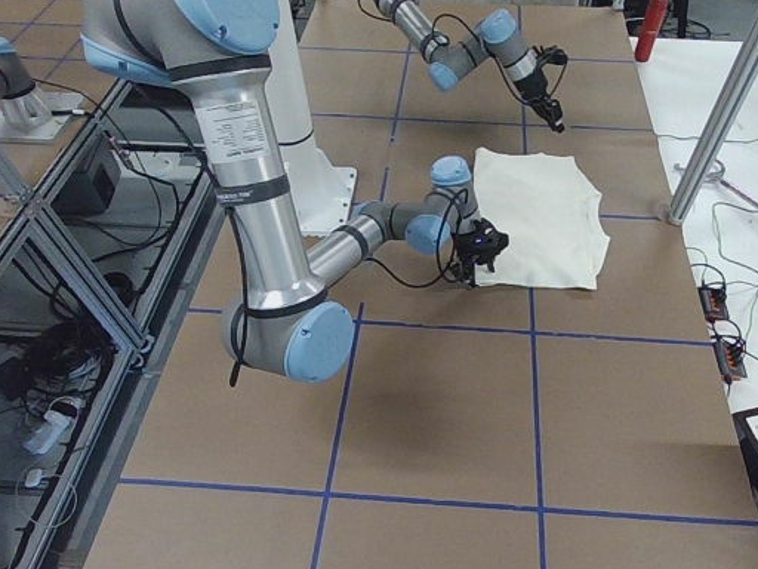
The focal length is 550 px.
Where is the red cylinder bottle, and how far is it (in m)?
(655, 18), 1.985 m
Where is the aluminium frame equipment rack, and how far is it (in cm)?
(76, 292), 182.3 cm
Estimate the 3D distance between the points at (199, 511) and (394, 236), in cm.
63.5
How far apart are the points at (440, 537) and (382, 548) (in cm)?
10.4
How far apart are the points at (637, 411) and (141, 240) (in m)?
2.24
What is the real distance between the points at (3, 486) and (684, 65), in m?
2.85
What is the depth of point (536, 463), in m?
1.06
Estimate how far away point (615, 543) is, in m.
0.98
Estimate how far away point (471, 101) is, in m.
1.78
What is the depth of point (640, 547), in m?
0.97
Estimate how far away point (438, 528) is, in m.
0.99
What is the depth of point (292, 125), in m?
1.24
